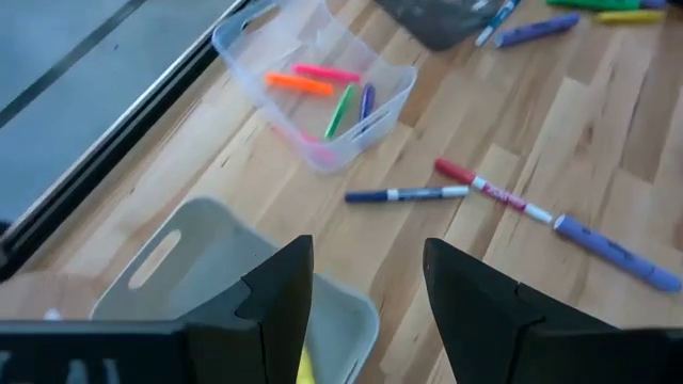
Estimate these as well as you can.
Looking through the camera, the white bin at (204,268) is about 34.8 cm away.
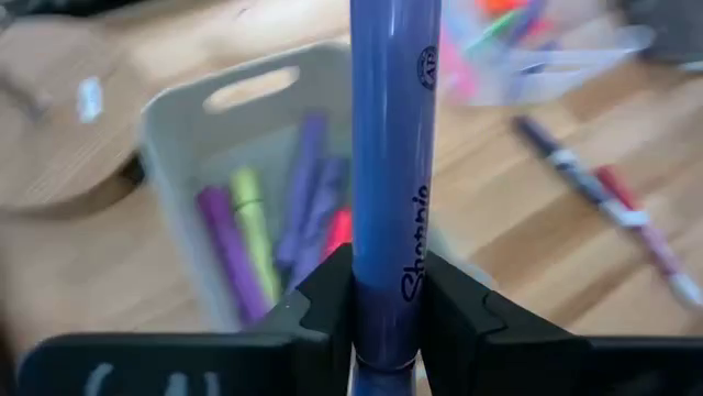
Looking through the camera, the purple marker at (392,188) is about 7.0 cm away.
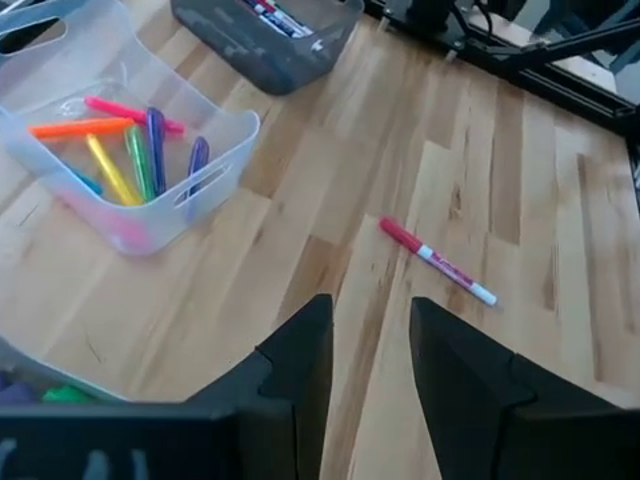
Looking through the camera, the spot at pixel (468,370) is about 7.0 cm away.
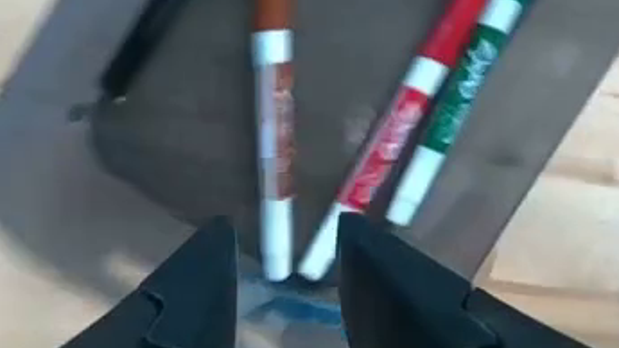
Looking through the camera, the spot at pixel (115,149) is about 20.5 cm away.
